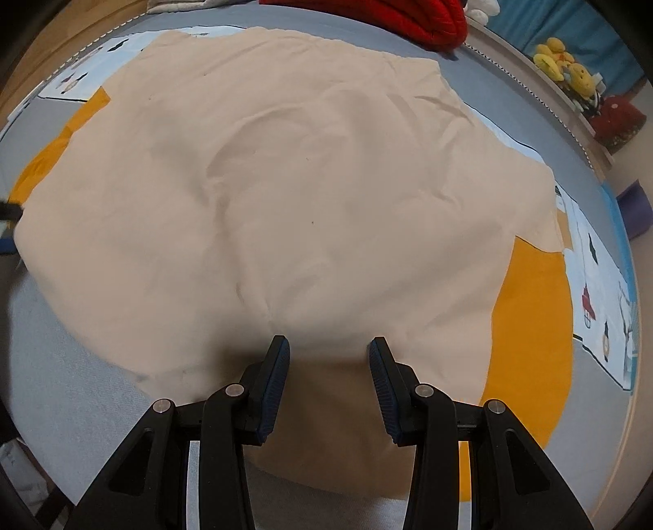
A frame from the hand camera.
How far back from the lens is the surface at (x=506, y=138)? Roughly is fine. Write numbers in words.
=> Twelve inches
How far back from the lens is the surface at (x=260, y=379)? Roughly is fine. Write numbers in words.
=> Four inches
How far back from the lens is the surface at (x=259, y=439)? Roughly is fine. Write numbers in words.
=> Three inches
How far back from the lens is the surface at (x=466, y=84)? Roughly is fine. Write numbers in words.
=> Fourteen inches
How far back from the lens is the surface at (x=221, y=439)? Roughly is fine. Write numbers in words.
=> Two inches
How far back from the lens is the surface at (x=427, y=444)? Roughly is fine. Write numbers in words.
=> Two inches
I need the actual distance from the surface at (x=495, y=418) to the surface at (x=506, y=138), not the on-screen one. Roughly is fine. Write numbers in words.
=> Eighteen inches
Determine the distance from the surface at (x=466, y=84) to the surface at (x=260, y=379). Roughly is fine. Write numbers in words.
=> Twenty-four inches
